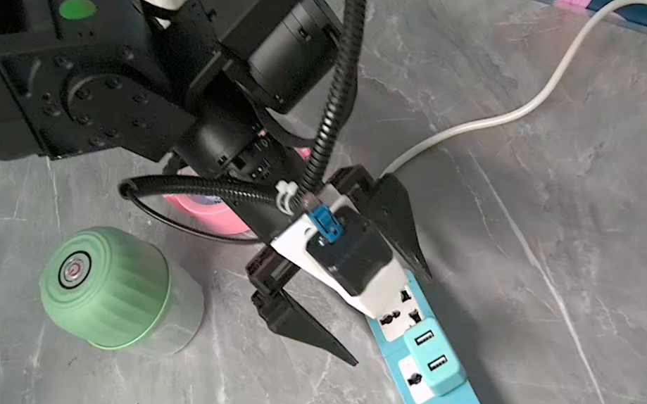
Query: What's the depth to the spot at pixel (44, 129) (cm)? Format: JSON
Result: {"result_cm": 23.8}
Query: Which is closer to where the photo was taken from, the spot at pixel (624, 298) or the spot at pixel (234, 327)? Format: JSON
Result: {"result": "spot at pixel (624, 298)"}
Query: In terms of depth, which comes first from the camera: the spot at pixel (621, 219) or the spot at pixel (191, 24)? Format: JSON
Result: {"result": "spot at pixel (191, 24)"}
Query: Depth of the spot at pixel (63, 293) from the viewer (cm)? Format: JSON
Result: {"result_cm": 37.6}
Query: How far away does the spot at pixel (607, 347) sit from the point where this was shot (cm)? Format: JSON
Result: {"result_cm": 32.7}
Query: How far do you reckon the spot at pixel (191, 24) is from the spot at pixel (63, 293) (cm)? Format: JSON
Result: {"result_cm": 22.7}
